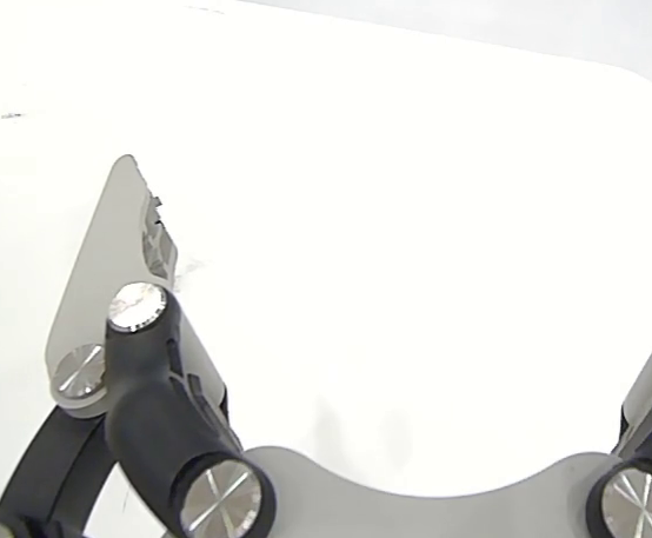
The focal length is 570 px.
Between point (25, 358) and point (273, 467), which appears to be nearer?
point (273, 467)

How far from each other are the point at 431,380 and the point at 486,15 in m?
1.381

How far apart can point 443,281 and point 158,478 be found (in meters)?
0.244

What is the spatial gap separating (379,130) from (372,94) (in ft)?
0.105

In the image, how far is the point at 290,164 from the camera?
34.7 centimetres

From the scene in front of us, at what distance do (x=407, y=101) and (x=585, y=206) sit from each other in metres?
0.135

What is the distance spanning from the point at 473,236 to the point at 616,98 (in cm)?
16.7

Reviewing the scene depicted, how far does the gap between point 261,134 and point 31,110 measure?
135 millimetres

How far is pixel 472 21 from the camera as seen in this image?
1395 mm

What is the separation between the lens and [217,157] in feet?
1.153

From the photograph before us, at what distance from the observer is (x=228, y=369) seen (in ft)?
0.949

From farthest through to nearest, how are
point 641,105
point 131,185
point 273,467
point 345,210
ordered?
point 641,105, point 345,210, point 131,185, point 273,467

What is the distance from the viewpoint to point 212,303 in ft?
1.004

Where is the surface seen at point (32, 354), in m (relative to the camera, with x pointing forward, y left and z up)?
(0.297, 0.127, -0.034)

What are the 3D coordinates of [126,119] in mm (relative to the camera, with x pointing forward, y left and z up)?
(368, 123, 90)

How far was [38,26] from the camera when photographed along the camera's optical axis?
0.411 m

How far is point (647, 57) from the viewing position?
133.5cm

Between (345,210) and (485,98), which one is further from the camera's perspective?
(485,98)

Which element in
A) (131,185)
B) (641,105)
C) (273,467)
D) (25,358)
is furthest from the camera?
(641,105)

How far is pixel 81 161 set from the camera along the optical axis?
1.154ft

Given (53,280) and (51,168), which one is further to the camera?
(51,168)

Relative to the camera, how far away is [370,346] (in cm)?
29.1

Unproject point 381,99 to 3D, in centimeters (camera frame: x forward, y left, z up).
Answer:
(37.2, -2.9, 10.8)
